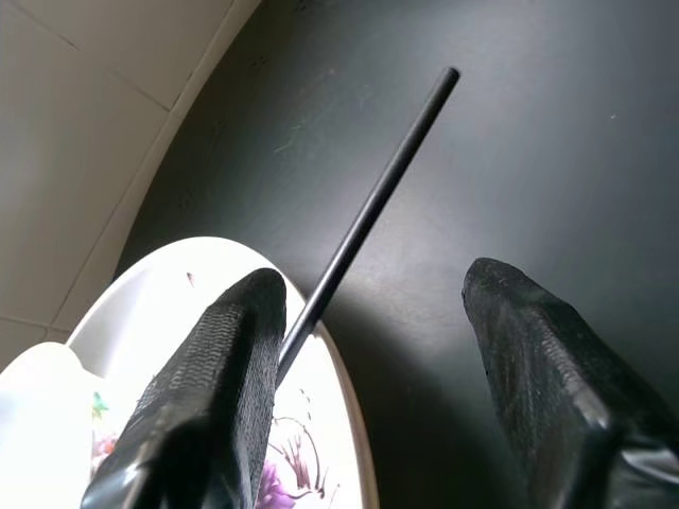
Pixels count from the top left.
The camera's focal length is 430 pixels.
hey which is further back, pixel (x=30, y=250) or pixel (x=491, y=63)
pixel (x=30, y=250)
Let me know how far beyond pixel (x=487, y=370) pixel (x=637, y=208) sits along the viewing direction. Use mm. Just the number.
23
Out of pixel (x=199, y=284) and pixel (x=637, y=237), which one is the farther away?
pixel (x=199, y=284)
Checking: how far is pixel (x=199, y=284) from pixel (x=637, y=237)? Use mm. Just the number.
174
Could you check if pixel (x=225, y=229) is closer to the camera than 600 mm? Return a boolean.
True
